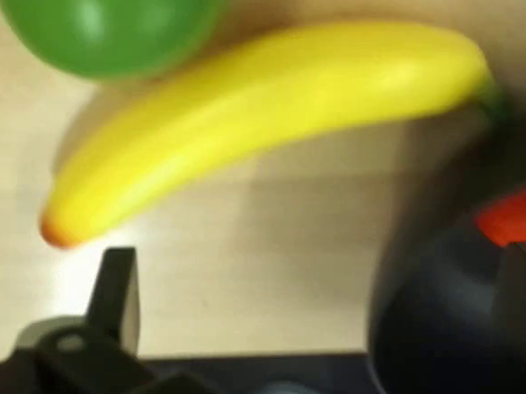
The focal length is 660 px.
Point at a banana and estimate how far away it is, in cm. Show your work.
Location: (316, 79)
Edges: (55, 182), (461, 35)
Span in pixels = sqrt((461 - 55)^2 + (182 - 35)^2) = 432 px
Actual span ≈ 14.6 cm
Distance from the camera = focal length * actual span / span in pixels = 660 * 14.6 / 432 = 22.3 cm
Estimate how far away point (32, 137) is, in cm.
26.6
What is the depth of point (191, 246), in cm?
30.4
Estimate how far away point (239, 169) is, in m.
0.274
